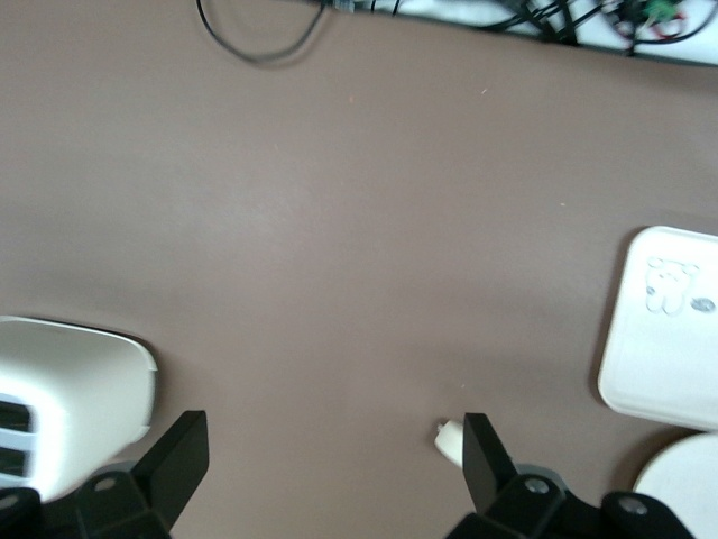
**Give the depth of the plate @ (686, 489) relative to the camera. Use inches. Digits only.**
20.3

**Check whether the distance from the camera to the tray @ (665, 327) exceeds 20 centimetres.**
Yes

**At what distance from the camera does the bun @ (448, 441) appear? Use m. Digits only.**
0.525

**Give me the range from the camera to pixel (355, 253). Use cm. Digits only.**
52.0

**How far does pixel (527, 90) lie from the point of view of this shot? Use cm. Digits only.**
50.3

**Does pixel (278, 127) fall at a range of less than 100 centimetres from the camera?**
Yes

